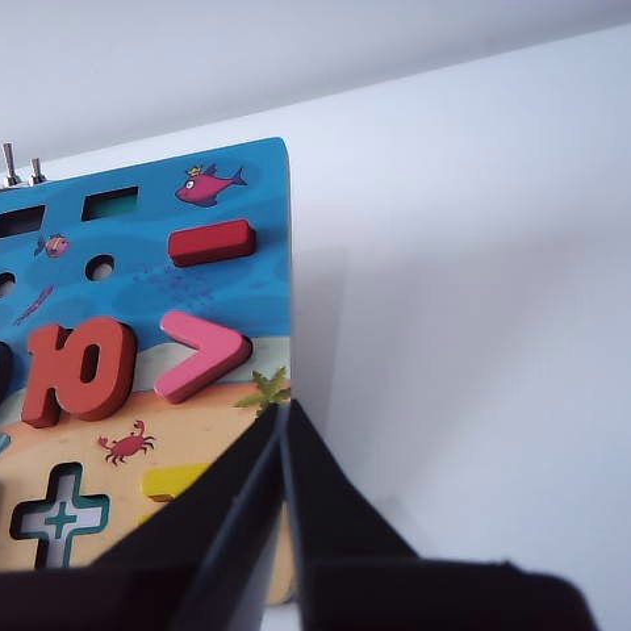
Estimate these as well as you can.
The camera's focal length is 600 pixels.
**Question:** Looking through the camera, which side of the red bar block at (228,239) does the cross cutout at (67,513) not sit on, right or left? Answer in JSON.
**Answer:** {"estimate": "right"}

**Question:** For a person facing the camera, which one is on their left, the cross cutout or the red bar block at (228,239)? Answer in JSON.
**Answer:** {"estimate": "the red bar block"}

